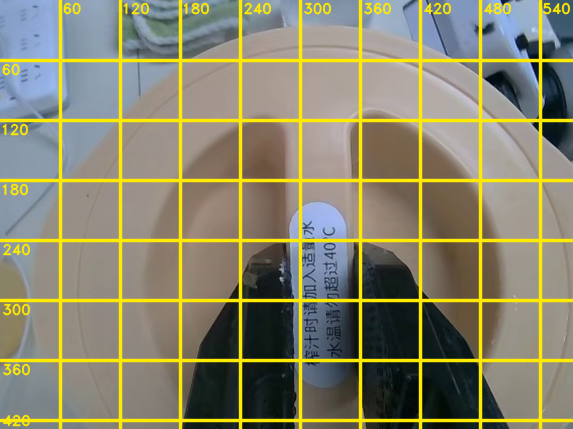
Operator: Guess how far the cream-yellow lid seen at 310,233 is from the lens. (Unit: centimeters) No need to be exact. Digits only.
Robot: 9
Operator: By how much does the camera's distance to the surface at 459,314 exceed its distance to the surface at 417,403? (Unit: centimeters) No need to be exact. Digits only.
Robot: 5
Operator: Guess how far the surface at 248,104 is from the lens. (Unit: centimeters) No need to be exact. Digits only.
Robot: 11
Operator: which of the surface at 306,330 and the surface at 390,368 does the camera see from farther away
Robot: surface at 306,330
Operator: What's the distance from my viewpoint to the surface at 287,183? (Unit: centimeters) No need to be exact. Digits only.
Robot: 10
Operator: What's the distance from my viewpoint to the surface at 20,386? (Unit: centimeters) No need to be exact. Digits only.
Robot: 31
